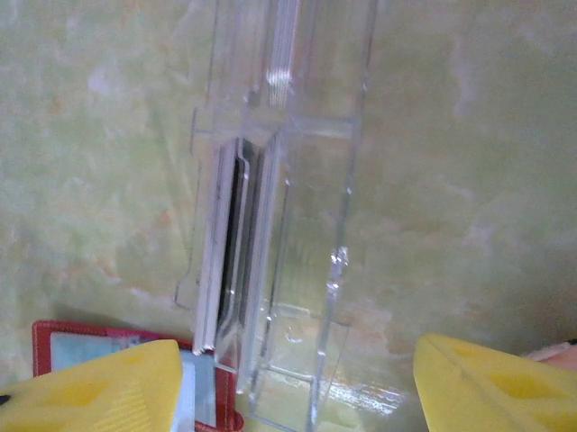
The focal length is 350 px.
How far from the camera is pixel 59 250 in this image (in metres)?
0.262

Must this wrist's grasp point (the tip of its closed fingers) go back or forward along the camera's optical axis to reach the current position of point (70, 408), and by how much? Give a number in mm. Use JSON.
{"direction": "back", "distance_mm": 33}

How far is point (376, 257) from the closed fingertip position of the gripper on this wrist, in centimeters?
11.4

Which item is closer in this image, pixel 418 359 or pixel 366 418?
pixel 418 359

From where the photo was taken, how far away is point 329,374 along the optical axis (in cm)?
20.8

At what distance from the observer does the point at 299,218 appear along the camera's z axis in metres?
0.207

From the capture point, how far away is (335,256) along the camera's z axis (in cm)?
20.2

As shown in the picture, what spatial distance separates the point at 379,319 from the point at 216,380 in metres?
0.106

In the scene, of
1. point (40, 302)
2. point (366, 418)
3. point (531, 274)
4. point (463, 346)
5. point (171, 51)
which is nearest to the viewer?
point (463, 346)

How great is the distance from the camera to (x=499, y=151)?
175 mm

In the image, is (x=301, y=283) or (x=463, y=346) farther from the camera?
(x=301, y=283)

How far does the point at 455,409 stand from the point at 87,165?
0.264m

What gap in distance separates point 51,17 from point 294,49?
186 millimetres

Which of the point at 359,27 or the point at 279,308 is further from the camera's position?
the point at 279,308

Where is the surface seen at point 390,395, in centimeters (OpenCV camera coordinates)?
(5.7, 10.2, 19.9)

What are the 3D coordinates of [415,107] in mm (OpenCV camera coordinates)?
(66, -58, 185)

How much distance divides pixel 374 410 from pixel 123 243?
7.70 inches

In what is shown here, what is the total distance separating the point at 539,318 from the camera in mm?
175

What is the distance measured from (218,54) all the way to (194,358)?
0.189m

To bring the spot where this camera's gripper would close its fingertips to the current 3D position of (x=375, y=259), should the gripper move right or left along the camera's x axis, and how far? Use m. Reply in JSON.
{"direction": "right", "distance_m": 0.045}

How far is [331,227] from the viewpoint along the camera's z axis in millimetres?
202

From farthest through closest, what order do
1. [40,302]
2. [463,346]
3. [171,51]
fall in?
[40,302] > [171,51] > [463,346]

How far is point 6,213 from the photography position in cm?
27.5

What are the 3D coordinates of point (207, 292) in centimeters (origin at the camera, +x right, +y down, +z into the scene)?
(-3.4, 3.2, 14.5)

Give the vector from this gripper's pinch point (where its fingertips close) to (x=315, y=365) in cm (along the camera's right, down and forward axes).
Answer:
(1.3, 5.3, 11.8)

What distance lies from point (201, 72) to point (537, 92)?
0.185 metres

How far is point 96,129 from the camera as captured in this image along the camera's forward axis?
0.803ft
